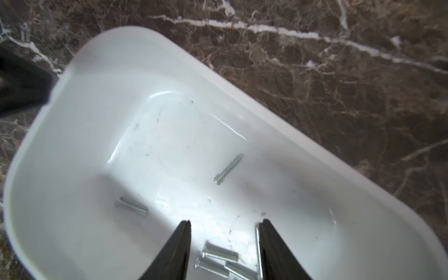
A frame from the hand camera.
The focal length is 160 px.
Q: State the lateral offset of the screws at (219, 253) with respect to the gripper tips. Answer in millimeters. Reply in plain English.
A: Measured sideways from the fingers, the position of the screws at (219, 253) is 4 mm left.
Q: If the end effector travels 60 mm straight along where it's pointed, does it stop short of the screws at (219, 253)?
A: nope
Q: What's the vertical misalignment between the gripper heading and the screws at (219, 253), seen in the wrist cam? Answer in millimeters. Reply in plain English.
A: The tool-frame vertical offset from the gripper line to the screws at (219, 253) comes out to 65 mm down.
